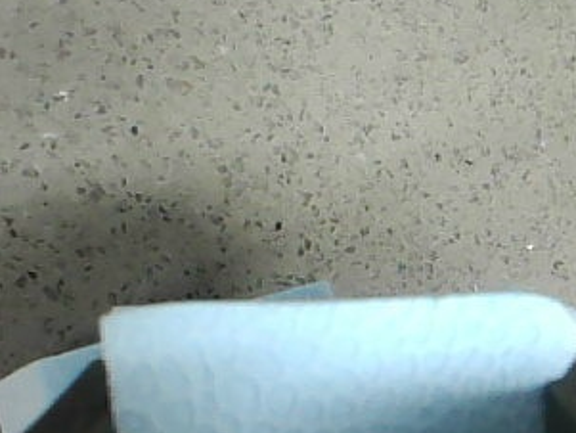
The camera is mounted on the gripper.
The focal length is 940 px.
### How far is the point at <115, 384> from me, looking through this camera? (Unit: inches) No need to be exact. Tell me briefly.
The camera is separated from the point at <115, 384> by 4in.

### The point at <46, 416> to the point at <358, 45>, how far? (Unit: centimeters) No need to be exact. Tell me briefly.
Between the point at <46, 416> and the point at <358, 45>, the distance is 20cm.

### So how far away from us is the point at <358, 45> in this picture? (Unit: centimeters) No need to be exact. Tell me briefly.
The z-distance from the camera to the point at <358, 45> is 28cm.

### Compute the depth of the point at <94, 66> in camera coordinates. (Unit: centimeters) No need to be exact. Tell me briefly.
The point at <94, 66> lies at roughly 24cm from the camera.

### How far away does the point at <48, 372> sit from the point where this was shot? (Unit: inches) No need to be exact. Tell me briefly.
From the viewpoint of this photo, the point at <48, 372> is 8in away.

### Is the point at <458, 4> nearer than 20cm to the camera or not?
no

